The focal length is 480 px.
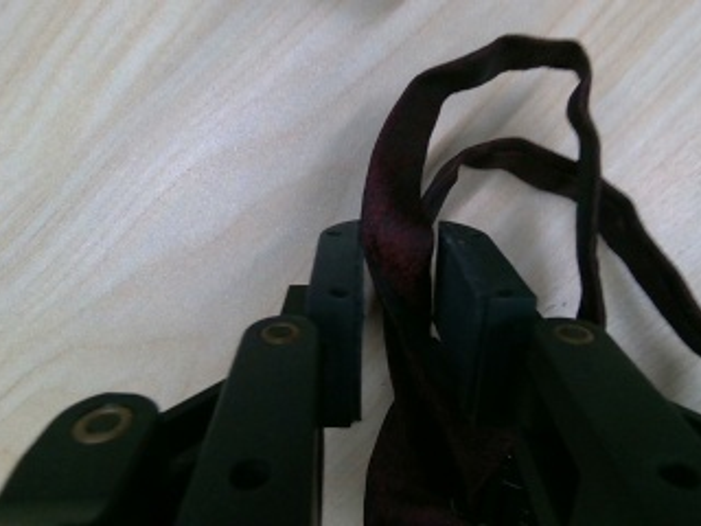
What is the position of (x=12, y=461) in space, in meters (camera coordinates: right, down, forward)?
(-0.089, 0.052, 0.127)

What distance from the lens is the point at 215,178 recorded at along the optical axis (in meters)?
0.120

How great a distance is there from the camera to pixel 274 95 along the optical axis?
0.385 feet

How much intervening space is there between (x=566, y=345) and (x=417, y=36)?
0.268 ft

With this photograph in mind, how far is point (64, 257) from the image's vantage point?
12.4cm

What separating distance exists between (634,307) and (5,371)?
16.1 cm

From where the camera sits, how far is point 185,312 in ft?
0.399

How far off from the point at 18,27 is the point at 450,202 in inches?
4.66

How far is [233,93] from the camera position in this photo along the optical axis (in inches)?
4.66

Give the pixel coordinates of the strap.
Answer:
(399, 207)

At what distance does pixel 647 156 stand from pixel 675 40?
2.8 centimetres

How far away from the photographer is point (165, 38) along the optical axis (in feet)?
0.392

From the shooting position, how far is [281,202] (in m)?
0.118

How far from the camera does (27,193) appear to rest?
12.4cm

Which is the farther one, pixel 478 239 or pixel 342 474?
pixel 342 474

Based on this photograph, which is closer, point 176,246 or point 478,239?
point 478,239

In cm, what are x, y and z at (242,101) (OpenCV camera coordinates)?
(-2.7, -4.0, 11.8)
